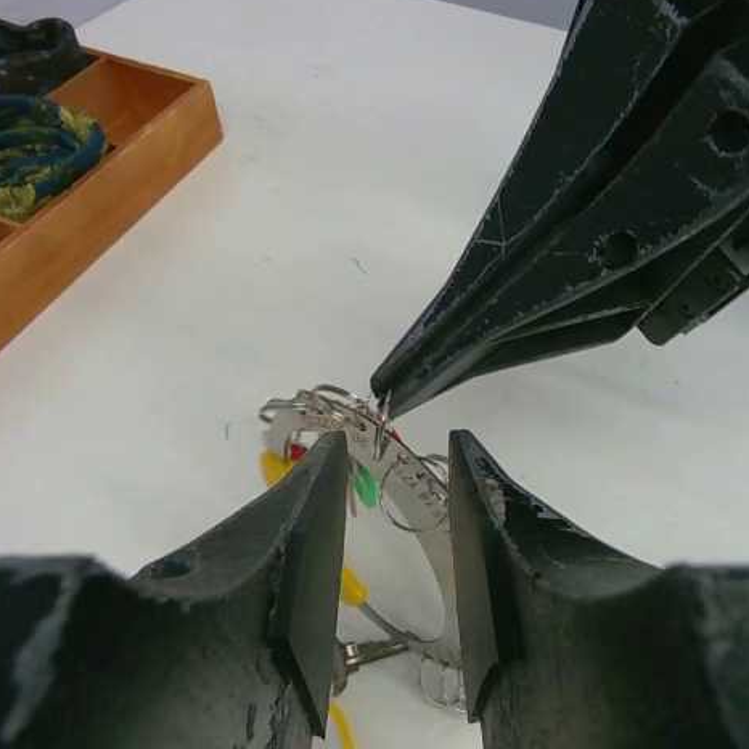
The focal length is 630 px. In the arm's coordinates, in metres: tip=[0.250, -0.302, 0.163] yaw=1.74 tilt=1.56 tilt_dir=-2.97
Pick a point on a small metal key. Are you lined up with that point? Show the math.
Small metal key: pixel (351, 653)
Going straight down, the gripper lands at: (406, 627)
Offset right in the image ~ -0.023 m
Offset up in the image ~ -0.011 m
Image right, in the arm's axes = (cos(yaw), sin(yaw)) = (cos(1.74), sin(1.74)) = (-0.168, 0.986)
Image up, in the arm's axes = (-sin(yaw), cos(yaw)) = (-0.986, -0.168)
Move = offset right * image right + offset up * image up = -0.023 * (-0.168, 0.986) + (-0.011) * (-0.986, -0.168) = (0.015, -0.021) m
Goal = tip + move = (0.250, -0.302) + (0.015, -0.021) = (0.265, -0.323) m
Distance to move = sqrt(0.015**2 + (-0.021)**2) = 0.026 m
Lined up (within 0.02 m)? 0.026 >= 0.02, so no
